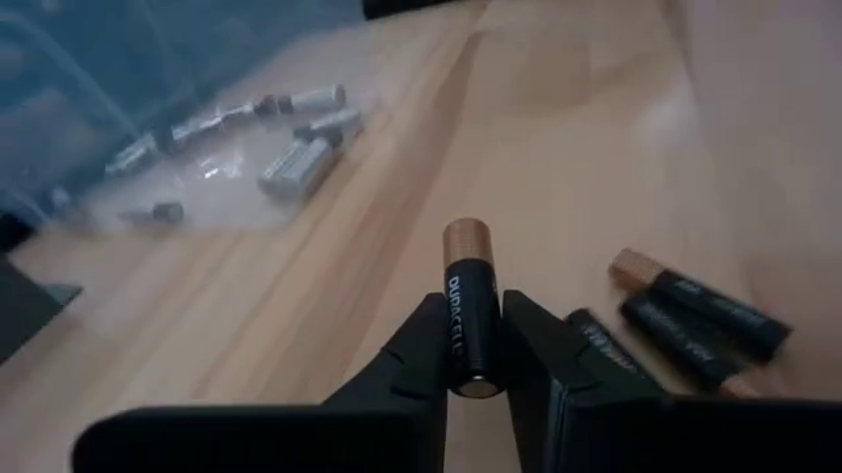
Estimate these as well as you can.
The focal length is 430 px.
Hey, how wide's the black-and-copper battery? (Unit: cm)
1.1 cm

